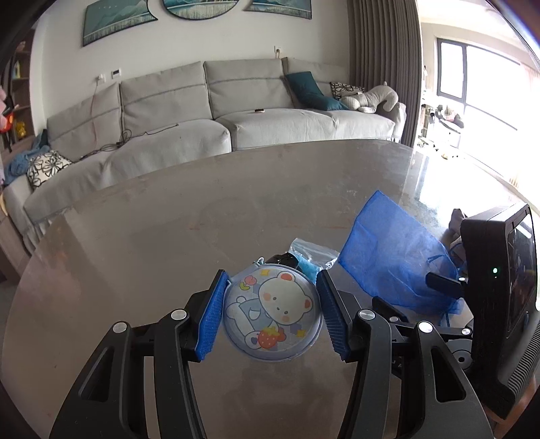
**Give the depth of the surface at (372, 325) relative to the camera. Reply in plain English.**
The surface at (372, 325) sits about 64 millimeters away.

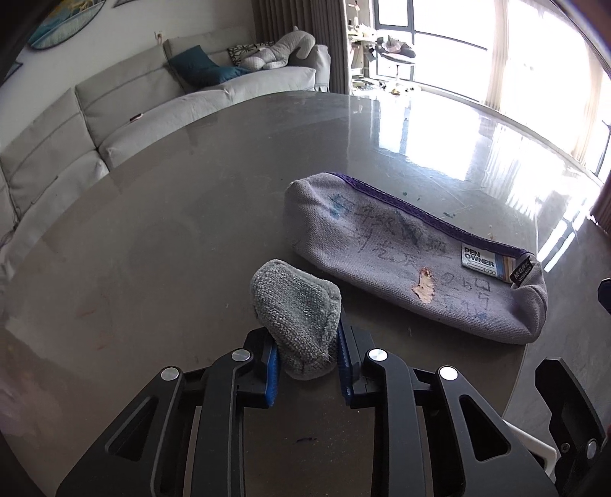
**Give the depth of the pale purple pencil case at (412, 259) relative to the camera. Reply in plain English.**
The pale purple pencil case at (412, 259) sits about 142 millimeters away.

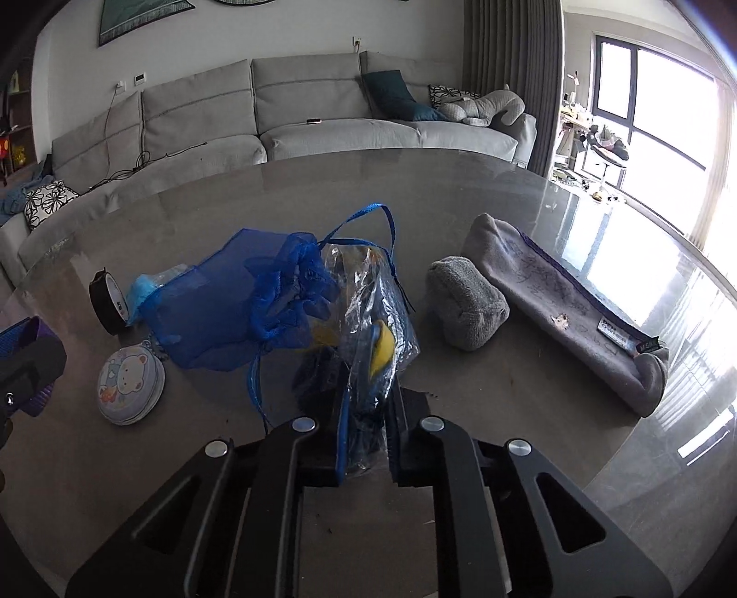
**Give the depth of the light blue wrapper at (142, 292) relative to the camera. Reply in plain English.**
The light blue wrapper at (142, 292) sits about 173 millimeters away.

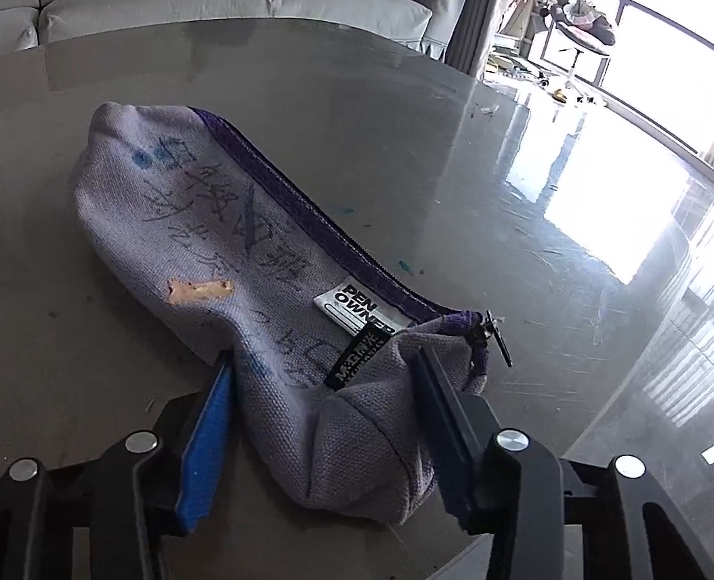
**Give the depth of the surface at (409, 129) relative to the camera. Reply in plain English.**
The surface at (409, 129) sits about 312 millimeters away.

